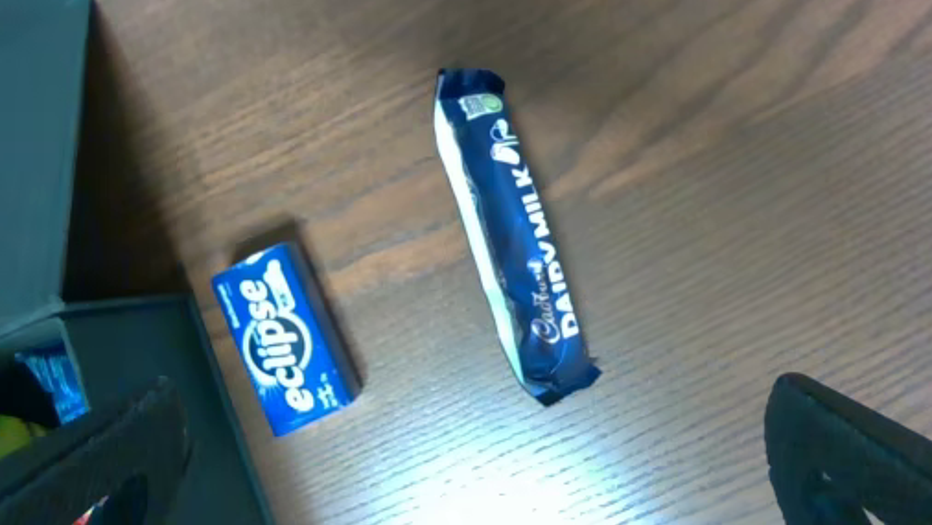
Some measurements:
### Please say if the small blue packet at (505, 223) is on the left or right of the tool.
right

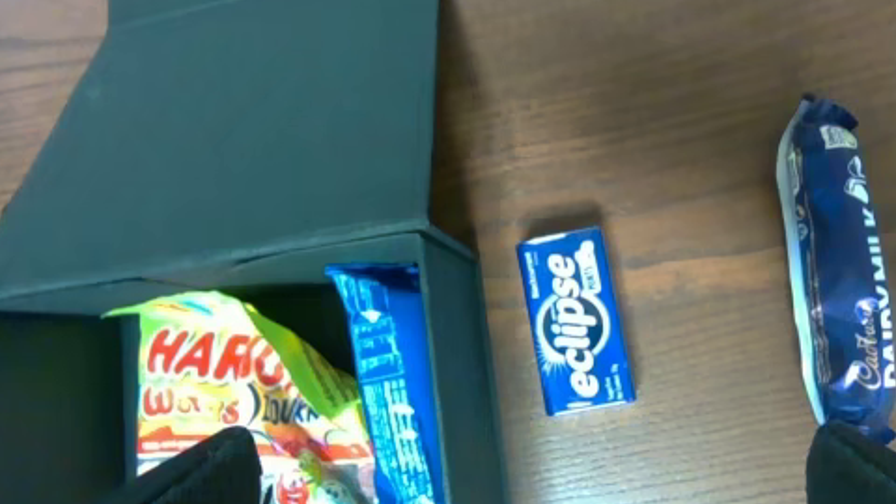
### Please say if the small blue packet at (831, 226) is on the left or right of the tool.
right

